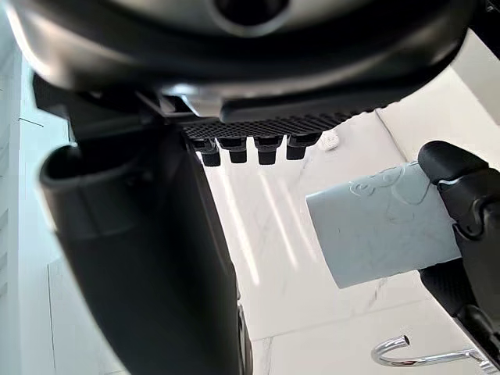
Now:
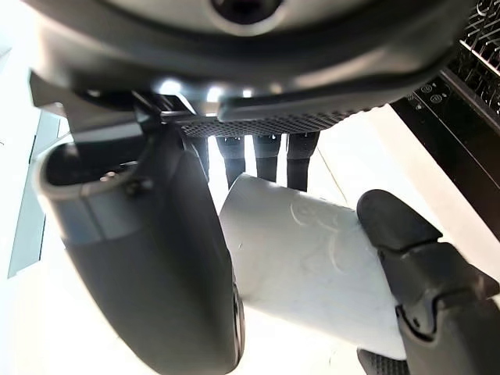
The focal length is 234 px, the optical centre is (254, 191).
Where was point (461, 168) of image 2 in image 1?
out of view
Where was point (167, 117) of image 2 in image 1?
on the gripper
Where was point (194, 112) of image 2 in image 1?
on the gripper
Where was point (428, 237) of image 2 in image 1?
on the gripper
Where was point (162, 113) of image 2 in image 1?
on the gripper
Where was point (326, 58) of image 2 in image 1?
on the gripper
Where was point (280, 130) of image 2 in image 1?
on the gripper
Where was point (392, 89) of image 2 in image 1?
on the gripper
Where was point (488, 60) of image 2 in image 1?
out of view
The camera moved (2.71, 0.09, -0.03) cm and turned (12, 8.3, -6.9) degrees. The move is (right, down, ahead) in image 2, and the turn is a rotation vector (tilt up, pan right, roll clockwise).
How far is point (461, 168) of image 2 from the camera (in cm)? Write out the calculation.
Match in image 1: out of view, so can't triangulate
Estimated depth ≈ 30.6 cm
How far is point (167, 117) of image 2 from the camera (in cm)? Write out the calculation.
Match in image 1: it moves with the camera, so can't triangulate
Estimated depth ≈ 6.2 cm
